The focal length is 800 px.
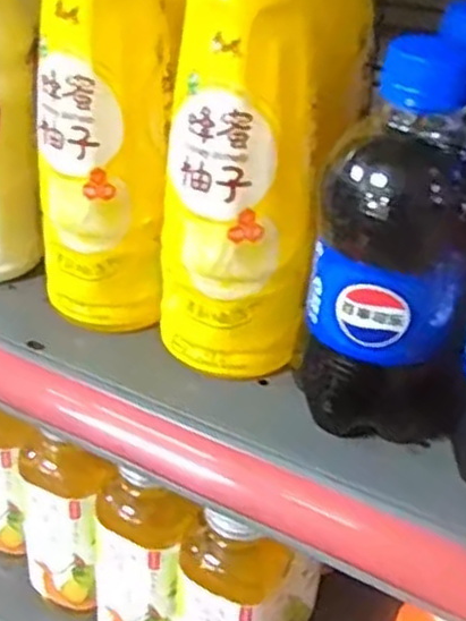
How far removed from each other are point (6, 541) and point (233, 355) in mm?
320

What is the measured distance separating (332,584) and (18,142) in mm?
394

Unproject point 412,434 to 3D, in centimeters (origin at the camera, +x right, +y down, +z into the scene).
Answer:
(7.3, 5.1, 34.0)

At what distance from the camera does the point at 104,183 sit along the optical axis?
350mm

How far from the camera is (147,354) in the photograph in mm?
430

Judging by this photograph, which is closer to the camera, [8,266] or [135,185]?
[135,185]

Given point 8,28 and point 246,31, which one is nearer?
point 246,31

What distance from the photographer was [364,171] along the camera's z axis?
289 millimetres

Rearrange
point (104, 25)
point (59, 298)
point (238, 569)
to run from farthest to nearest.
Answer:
1. point (238, 569)
2. point (59, 298)
3. point (104, 25)

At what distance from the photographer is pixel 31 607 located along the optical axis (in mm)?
608

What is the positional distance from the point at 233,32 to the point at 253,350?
0.139 m

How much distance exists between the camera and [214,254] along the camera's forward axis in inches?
13.20

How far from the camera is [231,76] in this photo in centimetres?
29.5

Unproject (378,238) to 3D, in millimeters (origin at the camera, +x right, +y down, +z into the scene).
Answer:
(53, -27, 300)

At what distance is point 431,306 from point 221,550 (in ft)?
0.735

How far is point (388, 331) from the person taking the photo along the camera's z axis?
1.003ft

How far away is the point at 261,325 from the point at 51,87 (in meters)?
0.138

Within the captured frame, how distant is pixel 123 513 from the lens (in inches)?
19.66

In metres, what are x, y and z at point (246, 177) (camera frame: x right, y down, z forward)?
(0.005, -0.052, 0.315)

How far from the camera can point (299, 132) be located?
315 mm

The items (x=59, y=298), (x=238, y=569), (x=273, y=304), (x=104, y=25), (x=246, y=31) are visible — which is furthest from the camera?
(x=238, y=569)

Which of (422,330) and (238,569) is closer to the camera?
(422,330)
